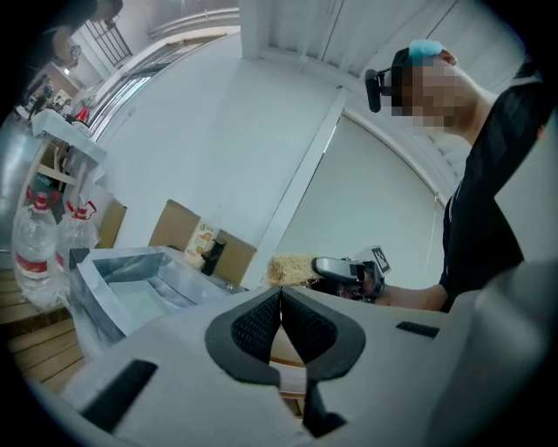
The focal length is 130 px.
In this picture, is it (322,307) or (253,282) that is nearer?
(322,307)

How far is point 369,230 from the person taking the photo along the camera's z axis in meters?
1.03

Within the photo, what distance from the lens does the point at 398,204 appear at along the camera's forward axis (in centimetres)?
110.3

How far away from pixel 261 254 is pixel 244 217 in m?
0.22

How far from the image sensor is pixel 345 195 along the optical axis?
3.375 ft

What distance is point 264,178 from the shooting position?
0.73 meters

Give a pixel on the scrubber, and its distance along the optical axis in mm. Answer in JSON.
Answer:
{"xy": [289, 269], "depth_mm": 171}

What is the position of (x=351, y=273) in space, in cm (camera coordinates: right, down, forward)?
(12.1, 8.6, 19.5)

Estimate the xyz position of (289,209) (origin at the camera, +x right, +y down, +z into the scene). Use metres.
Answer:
(0.053, -0.065, 0.709)

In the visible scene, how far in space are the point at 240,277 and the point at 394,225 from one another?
144.7 centimetres

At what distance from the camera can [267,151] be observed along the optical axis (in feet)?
2.48

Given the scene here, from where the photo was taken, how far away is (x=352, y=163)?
107.9cm

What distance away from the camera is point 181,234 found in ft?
2.05

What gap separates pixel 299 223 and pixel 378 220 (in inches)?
30.66

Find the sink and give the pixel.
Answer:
(131, 287)

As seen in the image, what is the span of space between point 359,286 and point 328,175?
100.5 centimetres

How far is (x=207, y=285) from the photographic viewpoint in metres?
0.48

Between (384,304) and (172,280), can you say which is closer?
(384,304)
